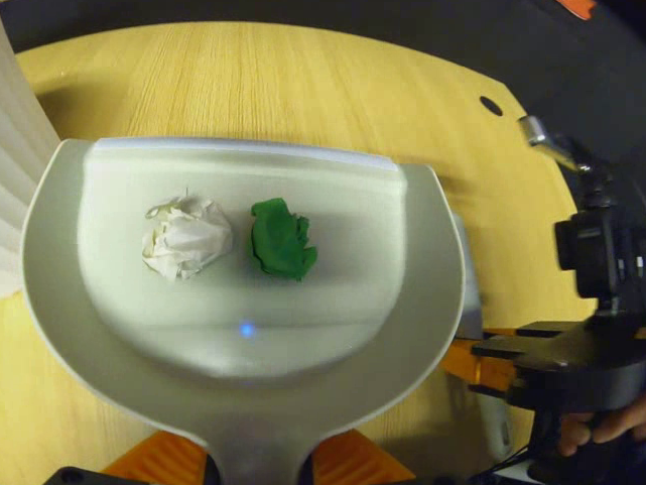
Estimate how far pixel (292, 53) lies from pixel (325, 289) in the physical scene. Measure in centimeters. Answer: 38.7 cm.
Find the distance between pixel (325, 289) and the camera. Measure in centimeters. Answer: 18.4 cm.
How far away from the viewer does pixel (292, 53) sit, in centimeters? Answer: 38.1 cm.
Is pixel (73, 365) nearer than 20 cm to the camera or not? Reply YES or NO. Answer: YES.
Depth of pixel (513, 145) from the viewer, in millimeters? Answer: 446 mm.
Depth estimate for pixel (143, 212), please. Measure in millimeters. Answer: 160 mm.
